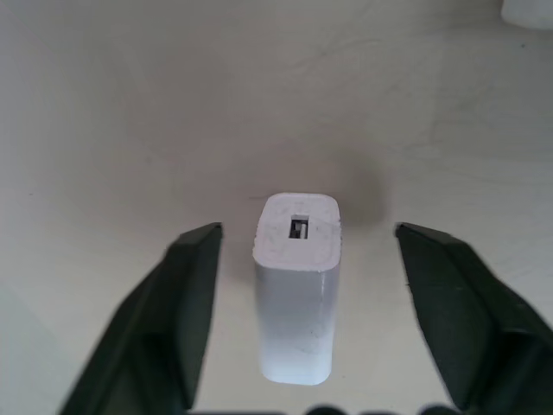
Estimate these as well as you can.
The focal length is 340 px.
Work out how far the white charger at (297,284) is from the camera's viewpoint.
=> From where the picture was taken, the white charger at (297,284) is about 8.9 centimetres away.
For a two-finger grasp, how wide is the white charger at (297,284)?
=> The white charger at (297,284) is approximately 2.2 centimetres in width.
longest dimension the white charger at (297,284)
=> The span of the white charger at (297,284) along its longest direction is 6.1 centimetres.
